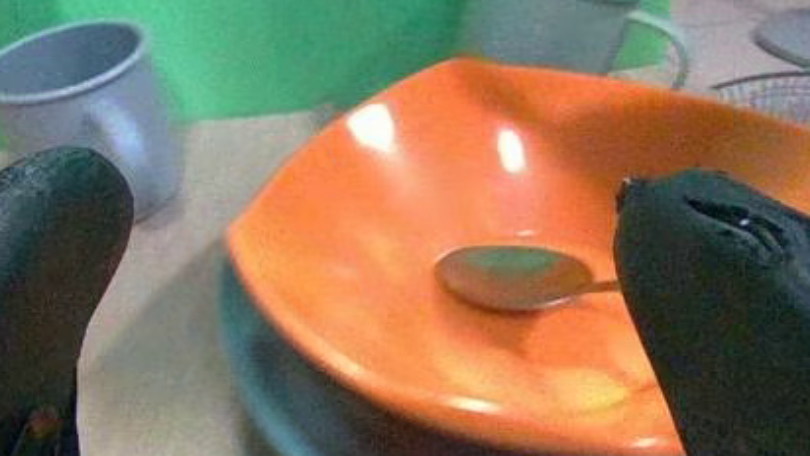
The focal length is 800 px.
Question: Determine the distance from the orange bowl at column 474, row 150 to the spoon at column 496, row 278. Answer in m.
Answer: I'd say 0.057 m.

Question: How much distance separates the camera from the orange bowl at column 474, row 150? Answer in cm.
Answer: Roughly 33.5 cm from the viewpoint.

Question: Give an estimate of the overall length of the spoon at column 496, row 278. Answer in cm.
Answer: It's about 5.7 cm long.

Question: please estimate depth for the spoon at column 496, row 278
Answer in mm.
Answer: Its depth is about 307 mm.

